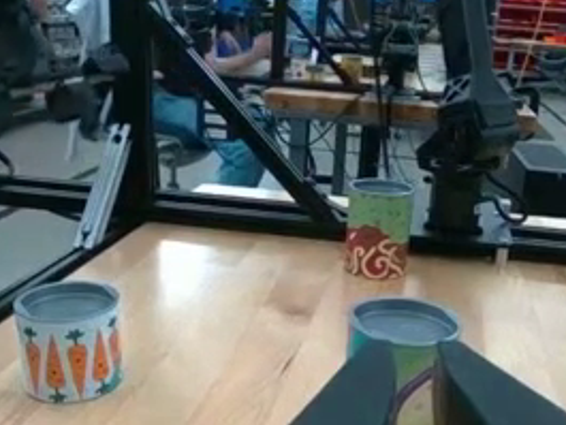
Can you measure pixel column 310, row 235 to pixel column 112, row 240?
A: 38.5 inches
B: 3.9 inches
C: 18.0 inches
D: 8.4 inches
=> D
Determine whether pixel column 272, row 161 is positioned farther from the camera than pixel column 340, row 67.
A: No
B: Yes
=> A
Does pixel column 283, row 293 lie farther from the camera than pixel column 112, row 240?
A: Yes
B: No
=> B
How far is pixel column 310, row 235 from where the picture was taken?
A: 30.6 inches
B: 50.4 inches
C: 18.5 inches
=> A
